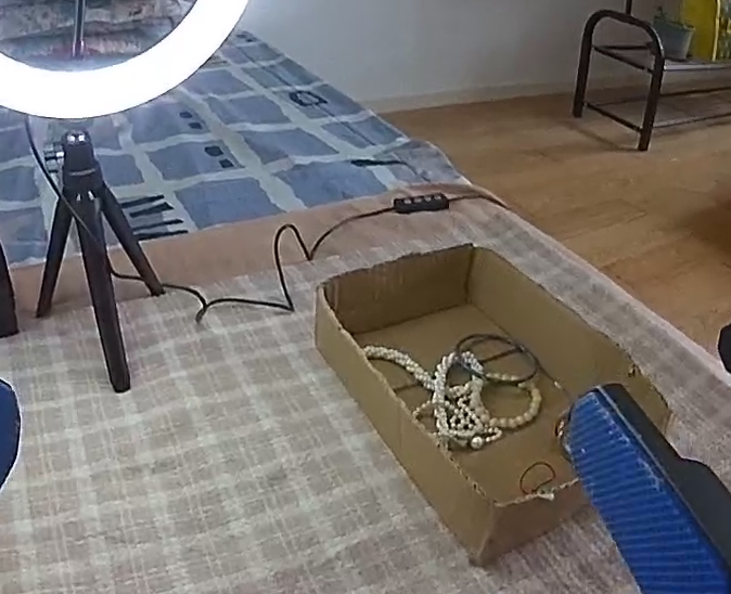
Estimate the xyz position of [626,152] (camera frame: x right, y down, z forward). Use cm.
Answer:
(80.7, -41.5, 190.5)

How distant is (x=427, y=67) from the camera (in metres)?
2.056

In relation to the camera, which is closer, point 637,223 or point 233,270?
point 233,270

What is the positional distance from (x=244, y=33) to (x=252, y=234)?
1.102 meters

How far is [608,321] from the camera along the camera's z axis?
61.4 centimetres

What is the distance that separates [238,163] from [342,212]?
0.783ft

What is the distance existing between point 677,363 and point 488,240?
0.268 metres

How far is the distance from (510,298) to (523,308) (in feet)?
0.056

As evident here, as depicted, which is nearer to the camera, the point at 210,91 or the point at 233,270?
the point at 233,270

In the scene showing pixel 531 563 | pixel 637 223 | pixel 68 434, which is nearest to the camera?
pixel 531 563

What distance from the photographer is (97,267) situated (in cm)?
50.2

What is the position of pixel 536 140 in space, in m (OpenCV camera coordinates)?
(0.526, -0.461, 1.951)

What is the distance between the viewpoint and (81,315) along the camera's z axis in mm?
587

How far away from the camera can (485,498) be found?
0.374m

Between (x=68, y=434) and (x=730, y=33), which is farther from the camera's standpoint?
(x=730, y=33)

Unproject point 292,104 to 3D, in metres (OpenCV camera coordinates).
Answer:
(-0.131, -0.349, 1.174)

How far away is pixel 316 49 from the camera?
6.071 ft

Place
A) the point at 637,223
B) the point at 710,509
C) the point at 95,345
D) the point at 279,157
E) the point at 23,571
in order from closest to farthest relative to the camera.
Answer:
the point at 710,509, the point at 23,571, the point at 95,345, the point at 279,157, the point at 637,223

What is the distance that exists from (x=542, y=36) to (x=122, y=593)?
227.7 cm

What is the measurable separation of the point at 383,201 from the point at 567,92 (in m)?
1.821

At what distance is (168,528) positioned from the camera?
16.10 inches

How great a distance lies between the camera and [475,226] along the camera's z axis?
767mm

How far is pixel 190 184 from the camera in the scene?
87.3 centimetres
